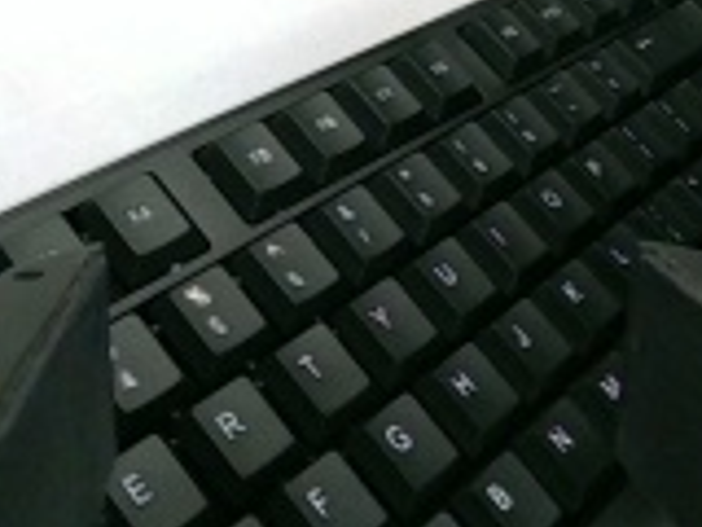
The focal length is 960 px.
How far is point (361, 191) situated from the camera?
192mm

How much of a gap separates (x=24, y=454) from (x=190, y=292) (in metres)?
0.092

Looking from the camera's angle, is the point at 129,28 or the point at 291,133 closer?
the point at 291,133

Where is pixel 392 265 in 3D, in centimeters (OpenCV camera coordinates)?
(0.8, 0.0, 19.0)

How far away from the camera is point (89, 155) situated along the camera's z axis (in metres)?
0.199

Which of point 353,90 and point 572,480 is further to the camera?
point 353,90

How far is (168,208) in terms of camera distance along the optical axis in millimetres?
171

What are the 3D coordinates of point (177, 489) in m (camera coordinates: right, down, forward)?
(-0.027, 0.035, 0.146)

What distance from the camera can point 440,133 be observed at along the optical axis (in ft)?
0.706

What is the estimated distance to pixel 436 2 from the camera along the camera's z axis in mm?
274

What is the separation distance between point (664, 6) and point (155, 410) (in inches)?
8.00

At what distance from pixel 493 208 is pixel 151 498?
9.8cm

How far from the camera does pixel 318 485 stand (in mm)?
155

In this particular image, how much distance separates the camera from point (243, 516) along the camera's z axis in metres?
0.152

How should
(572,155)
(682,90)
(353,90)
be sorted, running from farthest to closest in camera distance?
1. (682,90)
2. (572,155)
3. (353,90)

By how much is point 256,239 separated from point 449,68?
7.2 cm

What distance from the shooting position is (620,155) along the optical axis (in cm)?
23.0

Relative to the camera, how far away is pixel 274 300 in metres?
0.172

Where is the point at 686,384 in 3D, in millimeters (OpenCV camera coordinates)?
(31, 11, 90)

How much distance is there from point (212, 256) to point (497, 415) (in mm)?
59

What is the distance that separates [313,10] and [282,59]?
0.023m

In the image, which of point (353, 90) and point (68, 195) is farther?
point (353, 90)

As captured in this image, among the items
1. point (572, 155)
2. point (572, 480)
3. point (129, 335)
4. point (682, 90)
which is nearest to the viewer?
point (129, 335)
